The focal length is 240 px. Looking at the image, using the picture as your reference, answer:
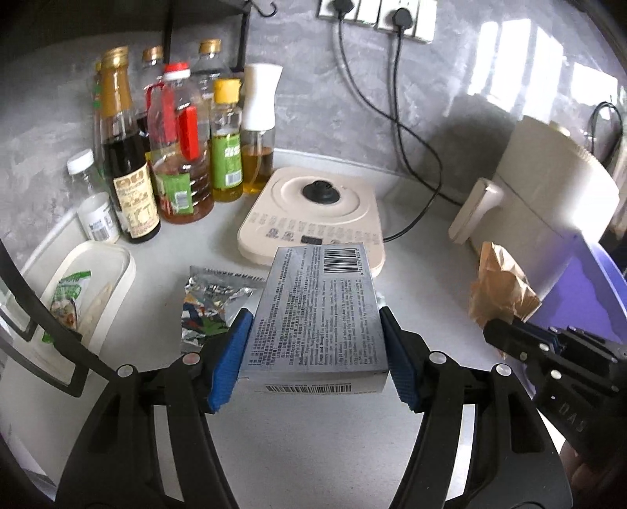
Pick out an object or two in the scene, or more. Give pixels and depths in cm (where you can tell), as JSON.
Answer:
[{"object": "white air fryer", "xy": [549, 204]}, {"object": "beige induction cooker", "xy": [318, 212], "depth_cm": 31.7}, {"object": "grey printed carton", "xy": [318, 309], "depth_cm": 11.6}, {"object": "white tub", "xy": [90, 286]}, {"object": "foil snack wrapper", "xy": [212, 309], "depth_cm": 17.3}]

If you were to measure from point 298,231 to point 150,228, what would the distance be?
0.198 meters

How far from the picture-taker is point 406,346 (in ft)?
0.274

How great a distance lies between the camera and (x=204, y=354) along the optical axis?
0.080m

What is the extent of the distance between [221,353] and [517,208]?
37.1 cm

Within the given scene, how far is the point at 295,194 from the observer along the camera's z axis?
343 millimetres

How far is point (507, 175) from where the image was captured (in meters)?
0.264

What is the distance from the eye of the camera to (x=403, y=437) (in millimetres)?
149

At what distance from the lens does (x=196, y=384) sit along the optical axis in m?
0.065

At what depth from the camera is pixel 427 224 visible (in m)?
0.387

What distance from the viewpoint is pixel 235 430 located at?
0.142 meters

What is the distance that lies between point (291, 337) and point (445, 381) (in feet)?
0.223

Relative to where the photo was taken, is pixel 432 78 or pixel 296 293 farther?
pixel 432 78

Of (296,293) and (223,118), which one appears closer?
(296,293)

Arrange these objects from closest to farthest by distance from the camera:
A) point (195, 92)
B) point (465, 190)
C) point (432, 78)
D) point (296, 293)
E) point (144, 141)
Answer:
point (296, 293)
point (195, 92)
point (144, 141)
point (432, 78)
point (465, 190)

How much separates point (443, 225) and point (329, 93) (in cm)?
30.5

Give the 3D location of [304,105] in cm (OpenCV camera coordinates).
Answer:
(-1.4, -24.3, 35.0)

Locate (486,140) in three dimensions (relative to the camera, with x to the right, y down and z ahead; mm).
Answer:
(325, -208, 327)
